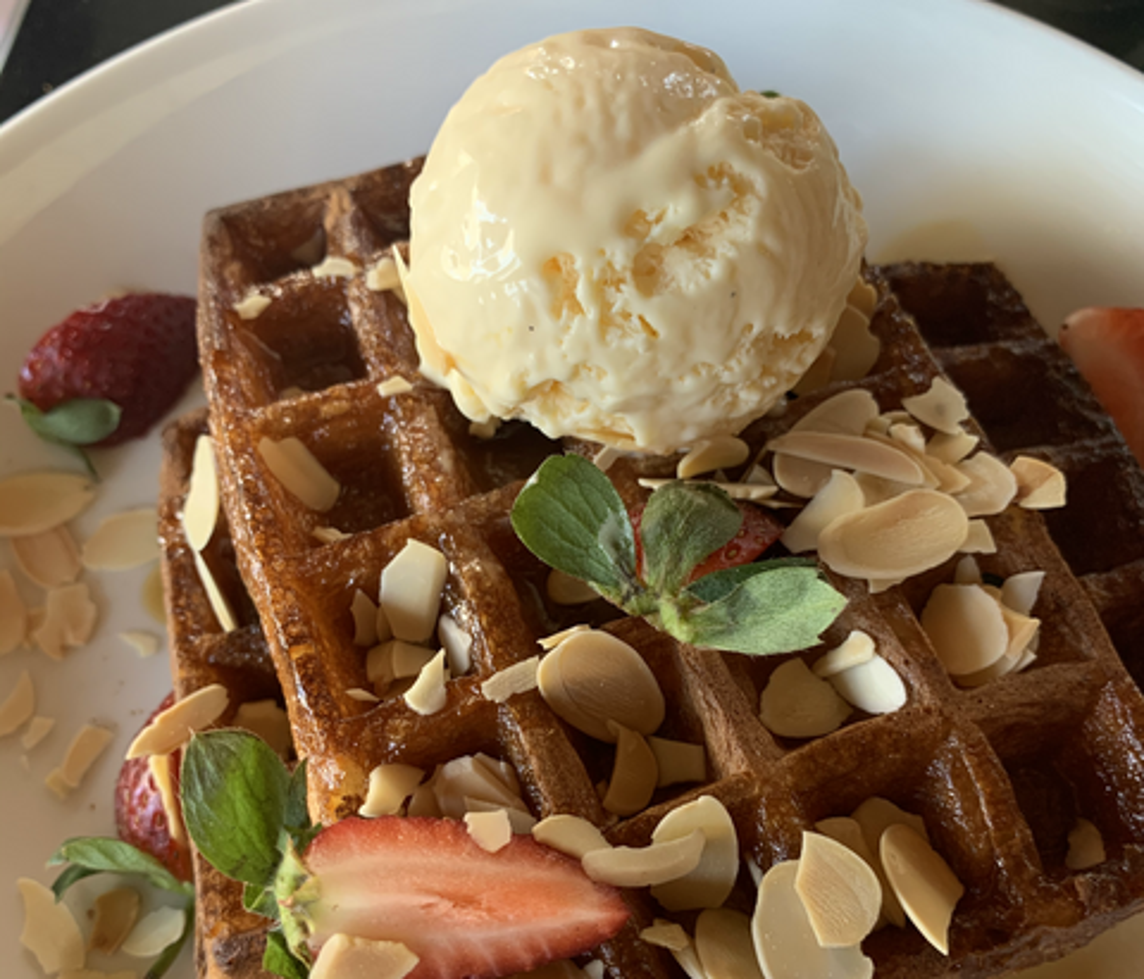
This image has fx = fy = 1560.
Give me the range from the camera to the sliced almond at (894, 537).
From the lens, the sliced almond at (894, 537) is about 18.6 cm away.

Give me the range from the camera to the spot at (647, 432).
From the lens, the spot at (647, 432) is about 18.5 cm away.

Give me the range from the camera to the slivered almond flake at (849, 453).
From the lens, the slivered almond flake at (849, 453) is about 19.2 cm away.

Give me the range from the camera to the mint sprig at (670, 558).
From the lens, the mint sprig at (670, 558) is about 17.7 cm away.

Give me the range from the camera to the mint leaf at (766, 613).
From the lens, the mint leaf at (766, 613) is about 17.3 cm away.

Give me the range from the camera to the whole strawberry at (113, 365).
From the lens, the whole strawberry at (113, 365) is about 25.7 cm away.

